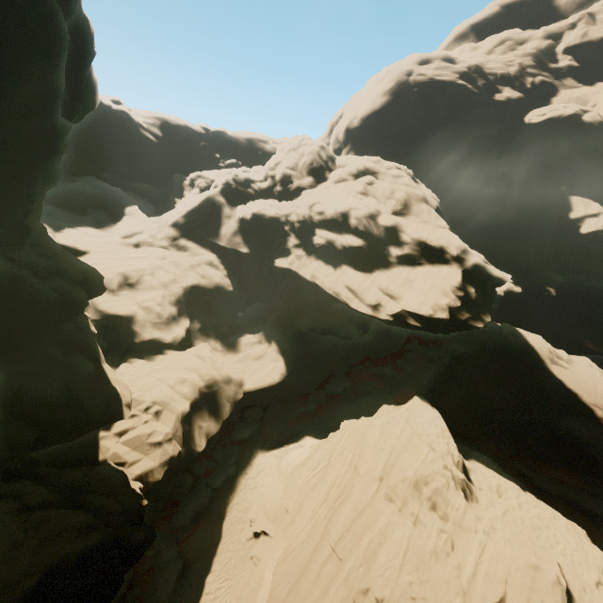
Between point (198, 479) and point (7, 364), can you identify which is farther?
point (198, 479)

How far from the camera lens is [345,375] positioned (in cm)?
3862

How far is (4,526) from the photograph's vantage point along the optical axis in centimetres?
923

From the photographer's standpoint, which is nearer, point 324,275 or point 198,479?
point 198,479

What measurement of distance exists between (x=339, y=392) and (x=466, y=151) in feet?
200

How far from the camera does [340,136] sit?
7975cm

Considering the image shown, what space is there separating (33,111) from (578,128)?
77.7 m

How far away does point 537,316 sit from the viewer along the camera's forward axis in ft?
164

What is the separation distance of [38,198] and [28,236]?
6.22ft

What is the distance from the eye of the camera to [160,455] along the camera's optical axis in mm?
18469

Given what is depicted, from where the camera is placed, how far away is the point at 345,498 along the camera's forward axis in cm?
1659

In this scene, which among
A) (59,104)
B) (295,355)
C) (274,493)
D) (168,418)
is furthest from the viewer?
(295,355)

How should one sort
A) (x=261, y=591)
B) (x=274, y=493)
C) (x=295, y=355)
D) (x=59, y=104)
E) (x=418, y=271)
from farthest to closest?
(x=295, y=355)
(x=418, y=271)
(x=274, y=493)
(x=261, y=591)
(x=59, y=104)

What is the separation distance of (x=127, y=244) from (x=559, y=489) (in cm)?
4580

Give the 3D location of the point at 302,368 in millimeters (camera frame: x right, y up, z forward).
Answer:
(150, -7164, 32062)

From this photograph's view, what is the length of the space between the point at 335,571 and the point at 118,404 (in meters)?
12.9

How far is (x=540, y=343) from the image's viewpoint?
31.8 meters

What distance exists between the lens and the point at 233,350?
1191 inches

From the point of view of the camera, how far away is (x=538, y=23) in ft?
244

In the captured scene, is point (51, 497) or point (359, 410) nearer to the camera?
point (51, 497)

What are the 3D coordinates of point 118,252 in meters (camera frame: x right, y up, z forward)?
(-18.55, 5.01, 30.52)

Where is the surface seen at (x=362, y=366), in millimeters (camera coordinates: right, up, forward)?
(8251, -8763, 40938)

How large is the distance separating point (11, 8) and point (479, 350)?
41257 millimetres
